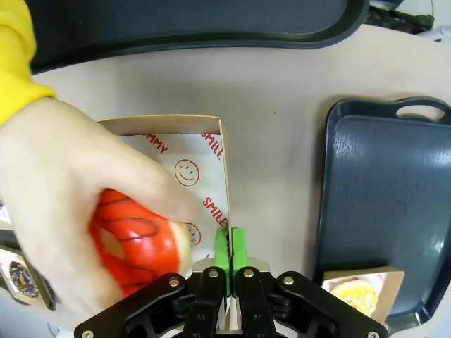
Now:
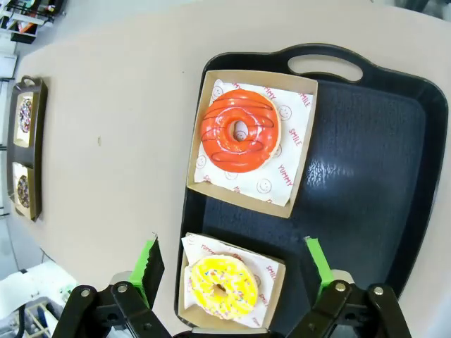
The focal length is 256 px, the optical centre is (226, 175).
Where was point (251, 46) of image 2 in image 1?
[387, 96]
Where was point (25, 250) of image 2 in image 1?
hidden
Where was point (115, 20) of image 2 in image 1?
[229, 51]
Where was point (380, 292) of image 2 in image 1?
on the gripper
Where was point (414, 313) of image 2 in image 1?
out of view
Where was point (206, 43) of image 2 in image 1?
[351, 91]
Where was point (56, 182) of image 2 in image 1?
hidden
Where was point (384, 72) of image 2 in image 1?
out of view
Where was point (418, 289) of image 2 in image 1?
out of view
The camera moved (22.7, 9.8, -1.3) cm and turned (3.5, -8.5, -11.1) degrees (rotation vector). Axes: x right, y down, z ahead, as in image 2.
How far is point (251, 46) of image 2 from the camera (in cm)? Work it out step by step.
Same point in image 1: (387, 96)
Lens distortion: too large to triangulate
Depth ≈ 24.9 cm
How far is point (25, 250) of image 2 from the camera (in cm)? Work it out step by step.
Same point in image 1: hidden, so can't triangulate
Depth ≈ 45.8 cm
